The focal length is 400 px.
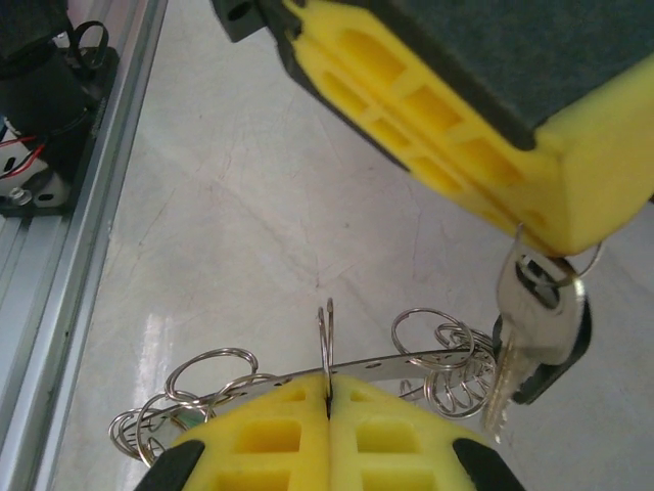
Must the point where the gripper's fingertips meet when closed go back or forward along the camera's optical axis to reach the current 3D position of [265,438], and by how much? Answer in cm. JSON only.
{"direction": "back", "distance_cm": 2.0}

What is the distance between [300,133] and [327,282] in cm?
14.6

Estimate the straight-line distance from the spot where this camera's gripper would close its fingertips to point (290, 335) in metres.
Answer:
0.169

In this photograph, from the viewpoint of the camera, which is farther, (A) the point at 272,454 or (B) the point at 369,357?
(B) the point at 369,357

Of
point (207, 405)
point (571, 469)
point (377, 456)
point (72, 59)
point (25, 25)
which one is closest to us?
point (377, 456)

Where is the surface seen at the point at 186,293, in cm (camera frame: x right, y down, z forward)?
(-9.2, 3.1, 27.3)

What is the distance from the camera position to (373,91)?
0.063 m

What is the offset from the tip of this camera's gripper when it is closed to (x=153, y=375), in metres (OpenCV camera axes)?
(-0.105, 0.044, 0.151)

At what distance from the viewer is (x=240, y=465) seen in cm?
5.9

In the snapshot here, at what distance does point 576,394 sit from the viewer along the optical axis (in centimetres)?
24.2

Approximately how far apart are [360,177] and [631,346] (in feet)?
0.718

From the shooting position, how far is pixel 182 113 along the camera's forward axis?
36.3 centimetres

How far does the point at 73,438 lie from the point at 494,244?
0.299m

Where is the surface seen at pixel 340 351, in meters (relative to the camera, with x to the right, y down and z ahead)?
(0.012, 0.066, 0.254)

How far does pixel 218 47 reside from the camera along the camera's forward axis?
414 millimetres

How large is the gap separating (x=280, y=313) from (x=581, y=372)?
0.194 metres

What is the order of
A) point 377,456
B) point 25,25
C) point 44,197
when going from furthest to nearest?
point 44,197
point 25,25
point 377,456

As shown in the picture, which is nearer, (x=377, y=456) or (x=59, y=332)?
(x=377, y=456)

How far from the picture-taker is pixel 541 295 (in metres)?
0.077

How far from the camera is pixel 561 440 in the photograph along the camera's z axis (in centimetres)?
22.9

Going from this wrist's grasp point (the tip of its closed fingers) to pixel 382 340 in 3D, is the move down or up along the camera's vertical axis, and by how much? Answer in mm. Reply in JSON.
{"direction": "down", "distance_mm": 25}

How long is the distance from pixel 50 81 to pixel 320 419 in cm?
34.5

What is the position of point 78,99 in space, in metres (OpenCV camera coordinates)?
(-0.203, -0.122, 0.330)

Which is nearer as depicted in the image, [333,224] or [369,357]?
[369,357]

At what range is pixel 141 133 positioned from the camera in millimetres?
350

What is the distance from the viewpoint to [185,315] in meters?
0.264
